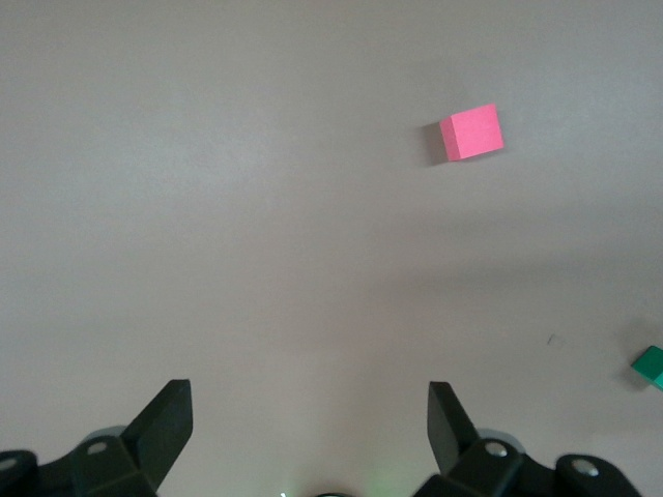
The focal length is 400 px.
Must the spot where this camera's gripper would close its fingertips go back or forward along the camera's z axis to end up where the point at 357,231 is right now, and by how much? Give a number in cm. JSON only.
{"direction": "forward", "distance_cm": 44.5}

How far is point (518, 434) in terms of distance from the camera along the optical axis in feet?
2.20

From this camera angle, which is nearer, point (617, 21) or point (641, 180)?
point (617, 21)

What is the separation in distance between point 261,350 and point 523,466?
0.58 meters

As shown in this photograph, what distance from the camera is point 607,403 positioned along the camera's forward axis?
65.9cm

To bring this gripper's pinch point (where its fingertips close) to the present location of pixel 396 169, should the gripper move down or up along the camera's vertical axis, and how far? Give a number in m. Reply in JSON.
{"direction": "up", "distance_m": 0.186}

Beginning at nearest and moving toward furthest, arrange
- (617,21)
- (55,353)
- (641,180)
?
(617,21) → (641,180) → (55,353)

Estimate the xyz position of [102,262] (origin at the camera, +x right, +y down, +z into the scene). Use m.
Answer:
(-0.361, 0.015, 0.619)

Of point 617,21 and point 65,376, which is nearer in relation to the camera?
point 617,21

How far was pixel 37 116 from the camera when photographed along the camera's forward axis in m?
0.58

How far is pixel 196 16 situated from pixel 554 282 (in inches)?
25.93

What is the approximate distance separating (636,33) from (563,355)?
0.48 metres

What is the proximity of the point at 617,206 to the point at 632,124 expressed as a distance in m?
0.12

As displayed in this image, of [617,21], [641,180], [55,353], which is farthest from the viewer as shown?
[55,353]

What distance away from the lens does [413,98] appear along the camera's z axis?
0.57m

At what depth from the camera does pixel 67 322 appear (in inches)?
25.08

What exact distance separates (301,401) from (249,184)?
0.36 metres

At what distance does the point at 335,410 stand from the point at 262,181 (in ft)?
1.27

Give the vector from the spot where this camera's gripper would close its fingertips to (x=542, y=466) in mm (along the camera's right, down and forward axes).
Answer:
(66, -5, -57)

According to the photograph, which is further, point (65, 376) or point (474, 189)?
point (65, 376)

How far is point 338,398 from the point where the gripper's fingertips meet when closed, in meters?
0.53

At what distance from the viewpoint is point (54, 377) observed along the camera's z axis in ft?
2.15

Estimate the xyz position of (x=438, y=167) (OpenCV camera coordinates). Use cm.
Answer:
(15.3, -12.7, 59.1)

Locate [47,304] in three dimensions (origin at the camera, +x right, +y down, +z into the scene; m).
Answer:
(-0.457, 0.083, 0.632)

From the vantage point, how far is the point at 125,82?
0.57m

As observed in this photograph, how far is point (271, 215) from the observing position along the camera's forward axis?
1.987 ft

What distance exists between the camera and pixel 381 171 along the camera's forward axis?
0.59 m
